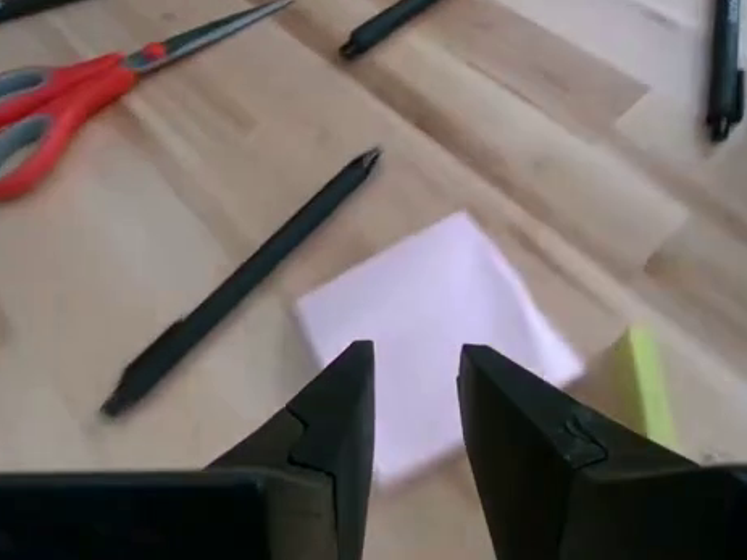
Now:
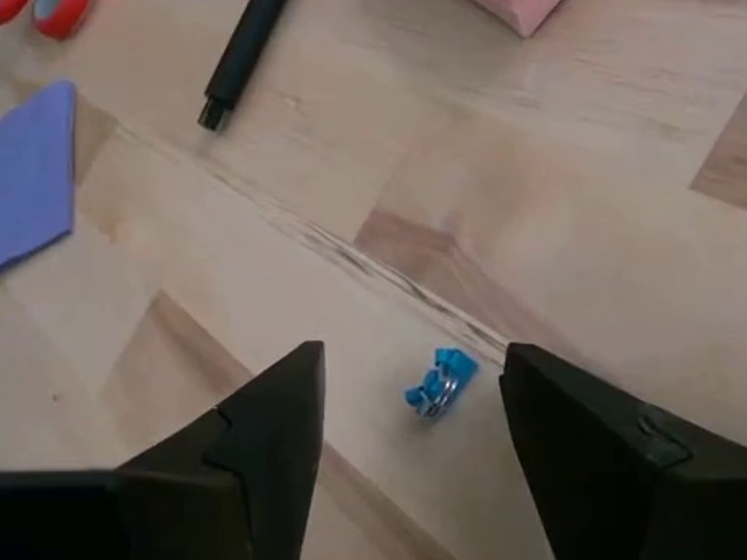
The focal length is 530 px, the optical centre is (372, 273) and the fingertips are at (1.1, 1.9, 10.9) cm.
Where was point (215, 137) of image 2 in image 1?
[109, 423]
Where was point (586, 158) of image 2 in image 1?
out of view
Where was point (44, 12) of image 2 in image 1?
out of view
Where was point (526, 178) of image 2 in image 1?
out of view
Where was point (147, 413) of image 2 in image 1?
out of view
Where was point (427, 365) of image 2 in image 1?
out of view
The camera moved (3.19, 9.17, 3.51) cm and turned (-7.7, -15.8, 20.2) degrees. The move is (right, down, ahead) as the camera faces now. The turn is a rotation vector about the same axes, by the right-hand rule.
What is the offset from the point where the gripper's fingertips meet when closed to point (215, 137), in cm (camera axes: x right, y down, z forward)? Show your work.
Match in image 1: (109, 423)
Lens distortion: small
Without the rotation = (109, 423) rotated by (7.7, 15.8, -20.2) degrees = (323, 389)
Shift in y = 389 - 137 = 252 px
Pixels from centre = 389 - 273 = 116 px
Depth = (focal length · move down - pixels from centre · move ahead) / shift = (530 · 9.17 - 116 · 3.51) / 252 = (4860.1 - 407.16) / 252 = 4452.94 / 252 = 17.7 cm
Right of the camera = (x - centre x) · depth / focal length = (215 - 372) · 17.7 / 530 = -5.2 cm
Down from the camera = (y - centre y) · depth / focal length = (137 - 273) · 17.7 / 530 = -4.5 cm
Offset = (right, down, depth) - fingertips = (-5.2, -4.5, 17.7) - (1.1, 1.9, 10.9) = (-6.3, -6.4, 6.8) cm
Between the fingers? no
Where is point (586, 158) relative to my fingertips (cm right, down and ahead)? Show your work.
Match in image 1: out of view, so can't triangulate
Depth ≈ 11.7 cm
Right of the camera = (x - centre x) · depth / focal length = (586 - 372) · 11.7 / 530 = 4.7 cm
Down from the camera = (y - centre y) · depth / focal length = (158 - 273) · 11.7 / 530 = -2.5 cm
Offset = (right, down, depth) - fingertips = (4.7, -2.5, 11.7) - (1.1, 1.9, 10.9) = (3.6, -4.4, 0.8) cm
Between the fingers? no
